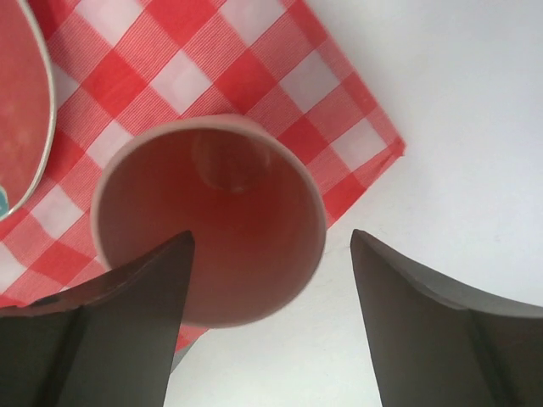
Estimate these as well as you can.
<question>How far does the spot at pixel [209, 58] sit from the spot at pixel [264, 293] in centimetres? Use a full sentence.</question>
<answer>The vector from the spot at pixel [264, 293] to the spot at pixel [209, 58] has a length of 15.9 cm.</answer>
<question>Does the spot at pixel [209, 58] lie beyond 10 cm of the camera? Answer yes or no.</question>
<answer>Yes</answer>
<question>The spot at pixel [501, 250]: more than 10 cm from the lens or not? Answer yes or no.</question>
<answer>Yes</answer>
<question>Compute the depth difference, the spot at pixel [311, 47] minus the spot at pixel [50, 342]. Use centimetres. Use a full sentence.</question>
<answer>The spot at pixel [311, 47] sits deeper in the scene than the spot at pixel [50, 342], by 16.5 cm.</answer>
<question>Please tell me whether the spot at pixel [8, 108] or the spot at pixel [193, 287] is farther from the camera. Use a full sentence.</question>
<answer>Comparing the spot at pixel [193, 287] and the spot at pixel [8, 108], the more distant object is the spot at pixel [8, 108].</answer>
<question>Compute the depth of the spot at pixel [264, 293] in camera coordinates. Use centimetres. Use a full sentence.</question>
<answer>The z-distance from the camera to the spot at pixel [264, 293] is 14.8 cm.</answer>
